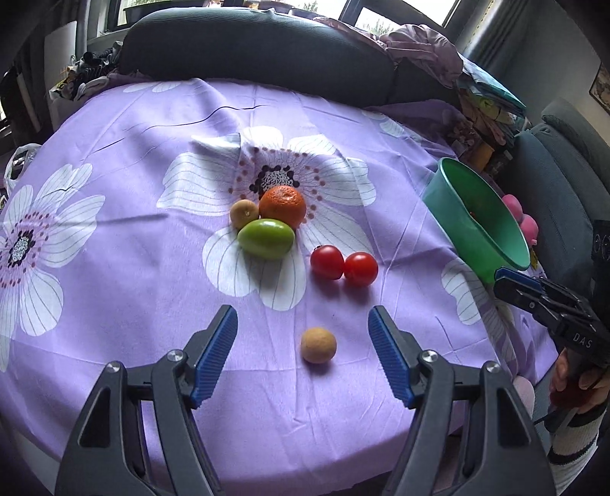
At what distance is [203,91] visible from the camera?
0.33m

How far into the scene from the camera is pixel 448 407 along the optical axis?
0.05m

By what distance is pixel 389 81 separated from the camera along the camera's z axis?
1.682 ft

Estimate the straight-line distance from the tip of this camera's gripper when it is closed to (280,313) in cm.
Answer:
4.7

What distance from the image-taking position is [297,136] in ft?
1.00

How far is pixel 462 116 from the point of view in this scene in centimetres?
51.9

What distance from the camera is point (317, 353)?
144 mm

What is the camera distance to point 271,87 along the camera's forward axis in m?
0.43

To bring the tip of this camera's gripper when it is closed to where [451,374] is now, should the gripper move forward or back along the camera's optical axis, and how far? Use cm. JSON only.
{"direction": "back", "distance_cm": 7.0}

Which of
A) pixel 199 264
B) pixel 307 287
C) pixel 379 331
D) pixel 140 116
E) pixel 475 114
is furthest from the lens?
pixel 475 114

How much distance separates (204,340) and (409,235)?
0.22 metres

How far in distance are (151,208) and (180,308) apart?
3.62 inches

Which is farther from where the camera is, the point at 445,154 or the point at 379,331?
the point at 445,154

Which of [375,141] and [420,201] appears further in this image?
[375,141]

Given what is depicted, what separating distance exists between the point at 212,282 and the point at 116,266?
7.8cm

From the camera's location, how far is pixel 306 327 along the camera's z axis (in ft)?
0.56

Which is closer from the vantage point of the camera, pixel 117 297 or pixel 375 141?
pixel 117 297

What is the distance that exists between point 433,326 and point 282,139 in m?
0.27

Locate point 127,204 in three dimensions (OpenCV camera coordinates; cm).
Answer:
(-16.1, -4.1, 16.3)

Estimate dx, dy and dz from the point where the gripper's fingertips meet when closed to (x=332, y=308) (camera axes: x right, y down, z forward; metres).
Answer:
(0.022, 0.014, 0.057)

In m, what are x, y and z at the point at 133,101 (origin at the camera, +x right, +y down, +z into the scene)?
(-0.317, -0.272, 0.275)

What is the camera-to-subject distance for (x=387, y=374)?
0.271 ft

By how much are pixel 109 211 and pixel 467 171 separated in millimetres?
495

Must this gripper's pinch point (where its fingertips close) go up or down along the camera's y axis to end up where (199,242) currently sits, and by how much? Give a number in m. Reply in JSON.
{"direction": "up", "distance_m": 0.040}

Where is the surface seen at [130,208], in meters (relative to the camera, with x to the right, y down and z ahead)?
(-0.153, -0.036, 0.160)

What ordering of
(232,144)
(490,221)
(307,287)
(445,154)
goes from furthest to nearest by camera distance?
(445,154), (490,221), (232,144), (307,287)

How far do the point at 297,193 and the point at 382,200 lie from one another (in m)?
0.11
